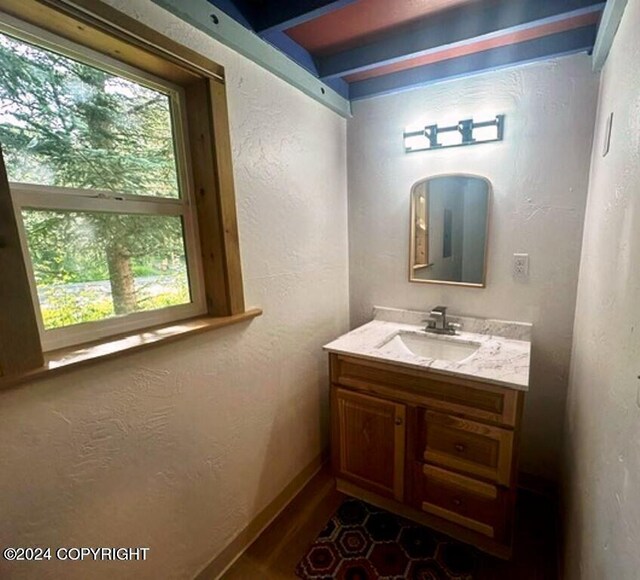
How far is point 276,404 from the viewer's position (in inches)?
62.5

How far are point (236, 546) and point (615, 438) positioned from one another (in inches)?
56.9

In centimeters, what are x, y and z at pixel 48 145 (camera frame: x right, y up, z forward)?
(-72, 38, 87)

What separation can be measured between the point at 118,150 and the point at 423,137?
4.58ft

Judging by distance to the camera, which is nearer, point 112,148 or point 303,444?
point 112,148

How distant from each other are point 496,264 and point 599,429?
93 cm

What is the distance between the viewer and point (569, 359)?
1.56 meters

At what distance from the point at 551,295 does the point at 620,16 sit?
104cm

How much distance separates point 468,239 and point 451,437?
965mm

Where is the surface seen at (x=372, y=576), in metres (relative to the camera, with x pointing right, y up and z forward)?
(0.21, -1.16, 1.33)

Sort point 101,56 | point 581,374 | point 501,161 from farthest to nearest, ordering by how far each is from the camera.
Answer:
point 501,161, point 581,374, point 101,56

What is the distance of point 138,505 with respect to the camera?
1060mm

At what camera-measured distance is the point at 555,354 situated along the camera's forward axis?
1.59m

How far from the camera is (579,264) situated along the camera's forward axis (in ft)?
4.84

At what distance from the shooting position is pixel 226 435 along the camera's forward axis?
1.34 meters

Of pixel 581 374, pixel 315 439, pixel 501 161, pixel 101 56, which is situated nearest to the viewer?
pixel 101 56

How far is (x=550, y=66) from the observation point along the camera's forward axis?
1.42 meters

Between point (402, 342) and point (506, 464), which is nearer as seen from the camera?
point (506, 464)

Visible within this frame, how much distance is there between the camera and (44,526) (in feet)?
2.80

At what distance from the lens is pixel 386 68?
1656mm

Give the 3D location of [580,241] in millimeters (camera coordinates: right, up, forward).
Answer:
(1162, 216, 1466)

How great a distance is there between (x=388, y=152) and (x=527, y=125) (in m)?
0.66

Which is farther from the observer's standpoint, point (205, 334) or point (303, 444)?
point (303, 444)
